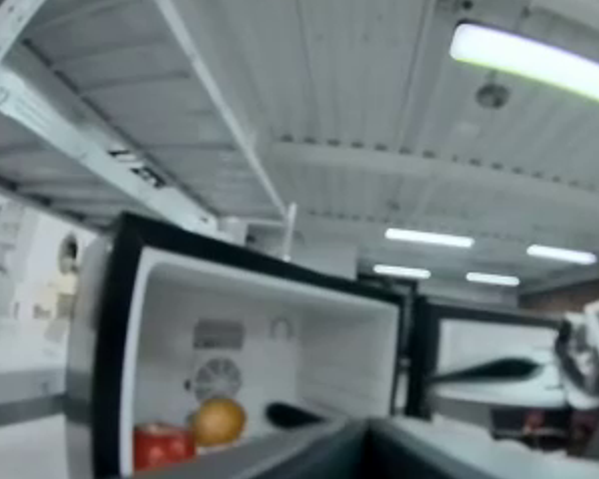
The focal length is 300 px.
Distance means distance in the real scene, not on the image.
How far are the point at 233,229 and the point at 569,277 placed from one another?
583.7cm

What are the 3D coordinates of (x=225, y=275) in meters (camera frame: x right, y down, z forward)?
(-0.066, 0.031, 0.269)

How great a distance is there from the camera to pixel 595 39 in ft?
3.510

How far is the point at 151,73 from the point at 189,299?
0.822 meters

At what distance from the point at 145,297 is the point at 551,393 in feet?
1.513

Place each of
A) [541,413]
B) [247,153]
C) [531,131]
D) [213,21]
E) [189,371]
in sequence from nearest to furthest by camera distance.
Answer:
[541,413]
[189,371]
[247,153]
[213,21]
[531,131]

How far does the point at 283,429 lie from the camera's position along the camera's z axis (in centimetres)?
47.0

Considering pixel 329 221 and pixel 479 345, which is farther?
pixel 329 221

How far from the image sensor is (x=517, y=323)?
47.3 cm

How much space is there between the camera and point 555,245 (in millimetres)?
3791

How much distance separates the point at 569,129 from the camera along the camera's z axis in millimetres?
1817

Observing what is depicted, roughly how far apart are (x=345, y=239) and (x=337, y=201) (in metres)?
1.202

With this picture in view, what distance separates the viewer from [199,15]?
1583mm

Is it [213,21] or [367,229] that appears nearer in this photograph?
[213,21]

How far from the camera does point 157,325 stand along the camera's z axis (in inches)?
16.17

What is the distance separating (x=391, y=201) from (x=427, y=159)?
3.541ft

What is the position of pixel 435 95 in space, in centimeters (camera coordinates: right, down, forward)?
(97.7, -111.5, 202.4)

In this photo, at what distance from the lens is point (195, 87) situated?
3.072 feet

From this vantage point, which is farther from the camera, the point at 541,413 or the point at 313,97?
the point at 313,97

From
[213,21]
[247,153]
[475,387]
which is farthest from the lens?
[213,21]

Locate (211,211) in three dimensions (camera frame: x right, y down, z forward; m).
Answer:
(-0.654, -0.210, 2.269)

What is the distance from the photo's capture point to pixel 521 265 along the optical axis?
459.6 cm

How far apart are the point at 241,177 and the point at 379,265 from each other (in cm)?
398.3
